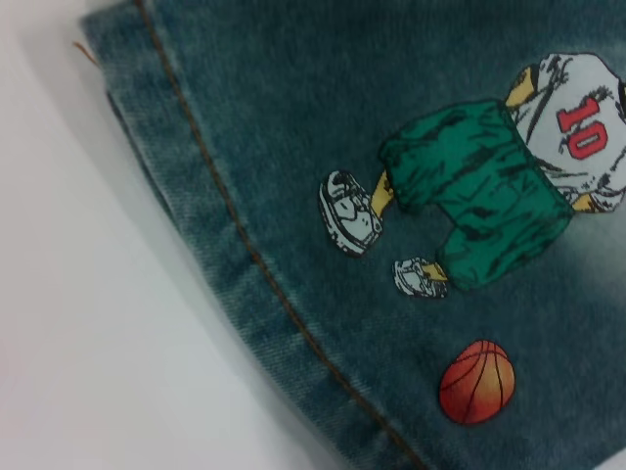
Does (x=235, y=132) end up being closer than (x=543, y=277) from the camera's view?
Yes

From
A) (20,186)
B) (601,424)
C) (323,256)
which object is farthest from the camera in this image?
(601,424)

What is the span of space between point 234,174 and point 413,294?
68 millimetres

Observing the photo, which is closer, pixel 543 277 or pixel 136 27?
pixel 136 27

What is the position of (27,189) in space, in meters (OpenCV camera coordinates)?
(-0.069, -0.012, 0.149)

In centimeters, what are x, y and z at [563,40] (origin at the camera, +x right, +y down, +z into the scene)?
(9.4, -7.2, 21.9)

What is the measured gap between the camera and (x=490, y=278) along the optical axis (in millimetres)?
199

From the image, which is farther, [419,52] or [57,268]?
[419,52]

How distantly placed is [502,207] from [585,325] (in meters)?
0.05

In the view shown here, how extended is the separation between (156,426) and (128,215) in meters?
0.06

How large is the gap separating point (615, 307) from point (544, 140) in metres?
0.07

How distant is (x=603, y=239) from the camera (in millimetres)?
218

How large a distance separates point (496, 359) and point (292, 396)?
0.07 meters

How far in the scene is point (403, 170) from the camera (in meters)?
0.19

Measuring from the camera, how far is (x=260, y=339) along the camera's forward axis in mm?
168

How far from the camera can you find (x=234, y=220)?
0.17m

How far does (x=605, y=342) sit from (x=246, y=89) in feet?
0.51

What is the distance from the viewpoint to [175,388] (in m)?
0.16

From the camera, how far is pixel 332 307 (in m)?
0.17

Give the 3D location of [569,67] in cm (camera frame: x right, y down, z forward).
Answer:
(9.6, -6.3, 22.0)

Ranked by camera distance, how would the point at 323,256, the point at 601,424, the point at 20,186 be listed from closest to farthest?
the point at 20,186
the point at 323,256
the point at 601,424

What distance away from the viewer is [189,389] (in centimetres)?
16.2

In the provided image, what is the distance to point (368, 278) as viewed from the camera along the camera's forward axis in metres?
0.18
